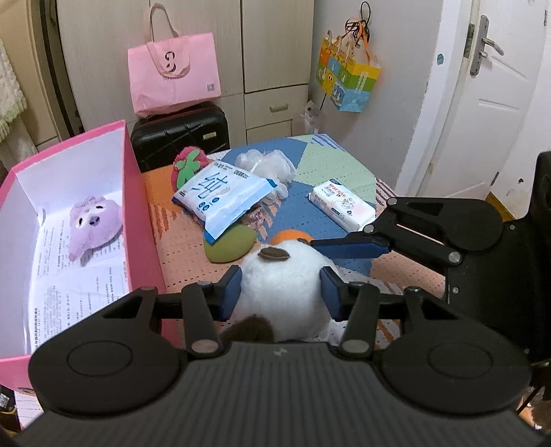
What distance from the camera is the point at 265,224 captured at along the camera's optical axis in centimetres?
30.9

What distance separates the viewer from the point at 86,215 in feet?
0.82

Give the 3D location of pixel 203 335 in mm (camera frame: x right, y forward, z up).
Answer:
(-22, 67, -36)

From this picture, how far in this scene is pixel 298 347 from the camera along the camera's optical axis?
0.06m

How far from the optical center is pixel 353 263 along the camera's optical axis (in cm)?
26.9

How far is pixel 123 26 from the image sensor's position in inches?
23.43

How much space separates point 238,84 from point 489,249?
3.589ft

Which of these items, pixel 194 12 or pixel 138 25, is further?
pixel 194 12

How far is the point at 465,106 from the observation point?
2.134 ft

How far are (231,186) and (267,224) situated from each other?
73mm

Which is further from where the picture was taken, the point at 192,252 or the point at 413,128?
the point at 413,128

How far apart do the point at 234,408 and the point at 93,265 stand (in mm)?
297

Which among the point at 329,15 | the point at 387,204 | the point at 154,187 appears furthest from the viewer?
the point at 329,15

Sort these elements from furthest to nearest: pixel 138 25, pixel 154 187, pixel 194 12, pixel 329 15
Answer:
pixel 329 15 → pixel 194 12 → pixel 138 25 → pixel 154 187

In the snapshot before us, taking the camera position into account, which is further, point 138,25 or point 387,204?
point 138,25

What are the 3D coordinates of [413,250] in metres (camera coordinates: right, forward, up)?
(0.080, 0.137, -0.023)

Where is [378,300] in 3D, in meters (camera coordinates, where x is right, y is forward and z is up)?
(0.040, 0.092, -0.035)

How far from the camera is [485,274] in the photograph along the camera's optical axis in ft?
0.33

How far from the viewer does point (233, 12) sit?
2.493 feet

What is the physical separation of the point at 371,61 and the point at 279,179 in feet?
2.33

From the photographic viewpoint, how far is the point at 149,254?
0.21 meters

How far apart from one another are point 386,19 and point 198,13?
26.19 inches

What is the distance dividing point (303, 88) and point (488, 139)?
92.9cm
